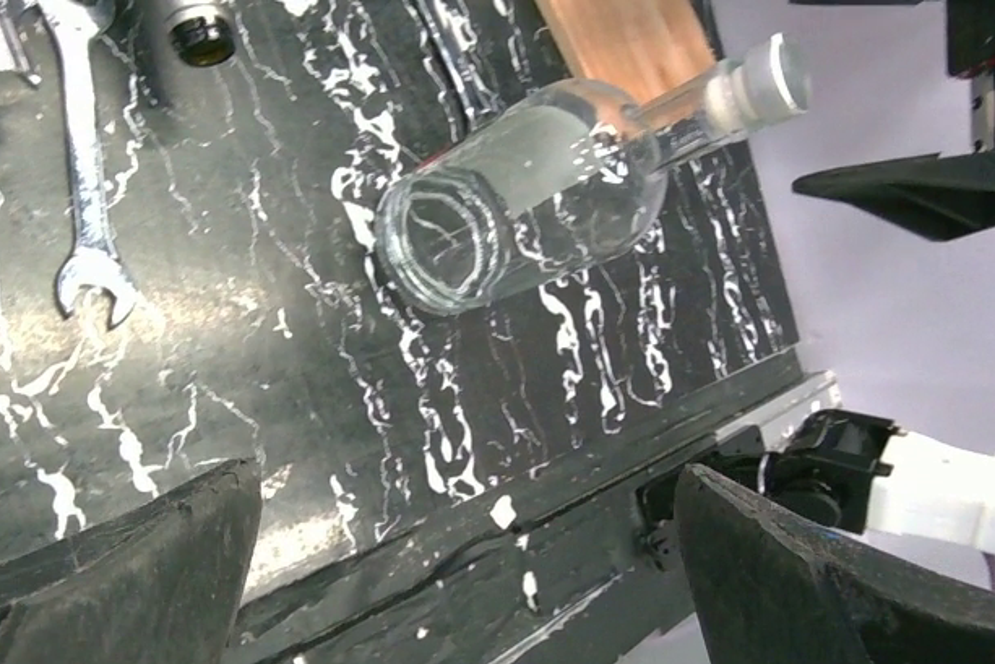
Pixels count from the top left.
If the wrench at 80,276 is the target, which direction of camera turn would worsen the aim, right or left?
right
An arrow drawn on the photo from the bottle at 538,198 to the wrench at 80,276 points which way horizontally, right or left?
left
